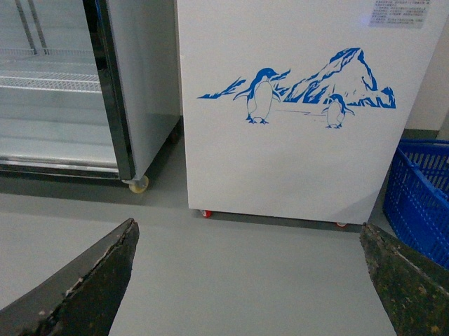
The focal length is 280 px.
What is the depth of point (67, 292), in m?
0.064
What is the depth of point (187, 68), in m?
0.610
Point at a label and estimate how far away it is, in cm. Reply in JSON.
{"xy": [390, 13], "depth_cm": 51.8}
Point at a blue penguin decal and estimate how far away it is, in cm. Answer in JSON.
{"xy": [335, 111], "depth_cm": 61.2}
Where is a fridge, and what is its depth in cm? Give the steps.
Location: (299, 89)
Edges: (183, 112), (409, 112)
Size in the image = 409 − 183 = 226 px
Actual size ≈ 49.8 cm
Distance = focal length × actual size ÷ size in the image = 280 × 49.8 ÷ 226 = 61.7 cm
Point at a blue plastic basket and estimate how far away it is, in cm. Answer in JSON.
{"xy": [415, 204], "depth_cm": 70.2}
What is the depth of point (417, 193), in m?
0.699
